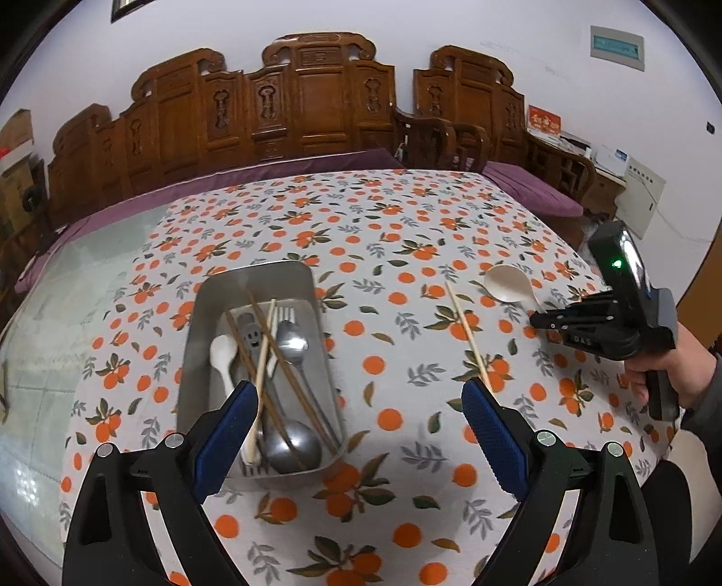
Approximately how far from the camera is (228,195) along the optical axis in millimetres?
553

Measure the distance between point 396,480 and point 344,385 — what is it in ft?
0.321

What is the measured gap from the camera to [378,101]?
1.040 m

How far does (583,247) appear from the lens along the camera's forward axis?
126.8 centimetres

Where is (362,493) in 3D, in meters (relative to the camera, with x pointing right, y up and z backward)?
(0.001, -0.142, -0.177)

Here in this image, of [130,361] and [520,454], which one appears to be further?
[130,361]

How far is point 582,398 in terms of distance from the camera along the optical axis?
8.74 inches

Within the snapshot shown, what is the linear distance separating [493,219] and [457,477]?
0.473 metres

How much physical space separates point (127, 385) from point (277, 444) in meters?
0.201

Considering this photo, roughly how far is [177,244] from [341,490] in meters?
0.468

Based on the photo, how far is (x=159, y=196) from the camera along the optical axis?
2.971 ft

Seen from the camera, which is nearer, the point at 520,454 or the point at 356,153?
the point at 520,454

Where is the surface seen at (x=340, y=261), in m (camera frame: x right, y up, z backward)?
(-0.027, 0.062, -0.371)

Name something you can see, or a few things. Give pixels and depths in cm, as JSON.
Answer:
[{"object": "metal tray", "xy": [253, 280], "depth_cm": 28.9}]

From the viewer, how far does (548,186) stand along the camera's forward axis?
3.299 feet

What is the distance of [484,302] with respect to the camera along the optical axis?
324 mm

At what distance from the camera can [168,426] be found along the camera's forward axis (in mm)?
199
